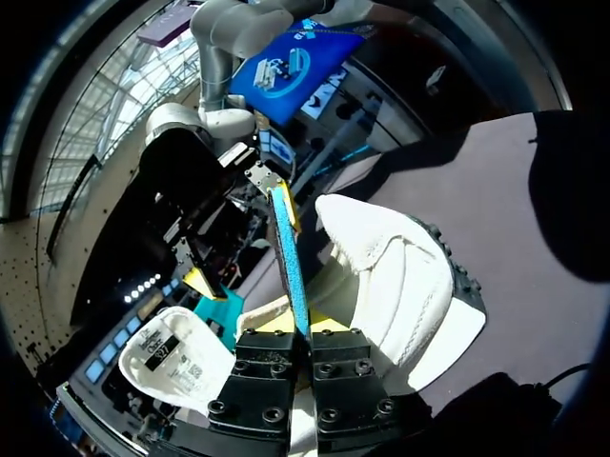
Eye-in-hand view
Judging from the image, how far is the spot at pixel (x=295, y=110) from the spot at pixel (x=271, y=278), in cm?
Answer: Approximately 130.1 centimeters
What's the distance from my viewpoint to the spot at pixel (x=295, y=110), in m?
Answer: Approximately 1.340 meters
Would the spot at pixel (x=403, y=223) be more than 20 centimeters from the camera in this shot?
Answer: No
